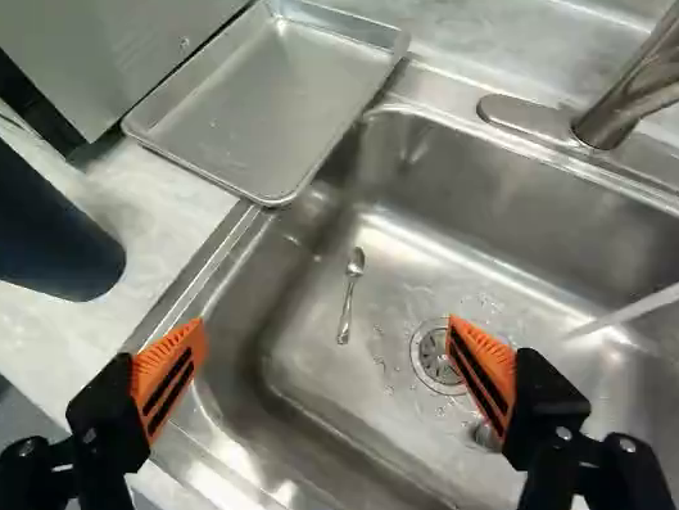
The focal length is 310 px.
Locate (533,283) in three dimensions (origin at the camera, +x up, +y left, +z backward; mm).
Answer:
(-45, -307, -502)

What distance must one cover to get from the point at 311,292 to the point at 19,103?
393 millimetres

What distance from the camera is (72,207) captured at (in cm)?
23.4

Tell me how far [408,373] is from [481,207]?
10.58 inches

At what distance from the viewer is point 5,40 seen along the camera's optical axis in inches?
8.49

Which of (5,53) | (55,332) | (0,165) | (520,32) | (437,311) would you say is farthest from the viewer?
(437,311)

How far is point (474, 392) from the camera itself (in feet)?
0.504

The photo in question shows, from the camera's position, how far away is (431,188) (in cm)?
46.9

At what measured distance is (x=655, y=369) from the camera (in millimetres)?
435

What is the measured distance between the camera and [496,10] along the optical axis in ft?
1.230

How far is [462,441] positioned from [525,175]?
36.7 cm

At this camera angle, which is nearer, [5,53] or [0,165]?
[0,165]

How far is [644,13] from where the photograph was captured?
1.089 ft

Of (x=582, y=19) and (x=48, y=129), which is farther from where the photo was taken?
(x=582, y=19)

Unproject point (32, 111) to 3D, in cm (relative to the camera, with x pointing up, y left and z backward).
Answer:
(12.9, 27.6, -25.5)

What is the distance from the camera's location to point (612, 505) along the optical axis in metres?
0.100

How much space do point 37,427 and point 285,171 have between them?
1.302 m
